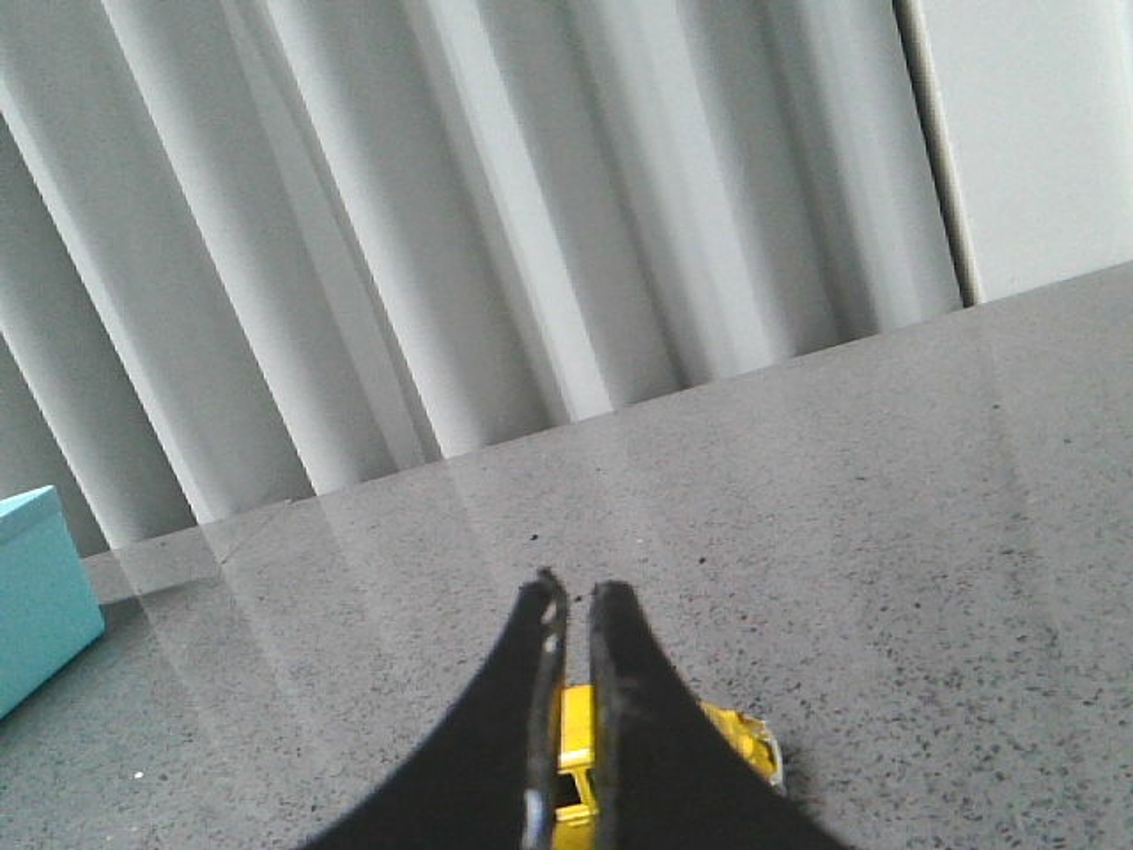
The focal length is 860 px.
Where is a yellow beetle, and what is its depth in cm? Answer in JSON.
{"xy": [749, 735], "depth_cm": 24.2}
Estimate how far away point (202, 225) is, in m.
0.68
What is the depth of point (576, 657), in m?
0.10
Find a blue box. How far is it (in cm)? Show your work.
Position in the image: (48, 606)
Opposite edges: (52, 487), (52, 673)
Size in pixels = 673 - 487 = 186 px
Actual size: about 11.2 cm
Depth = focal length * actual size / size in pixels = 860 * 11.2 / 186 = 51.8 cm
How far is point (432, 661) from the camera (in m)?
0.39
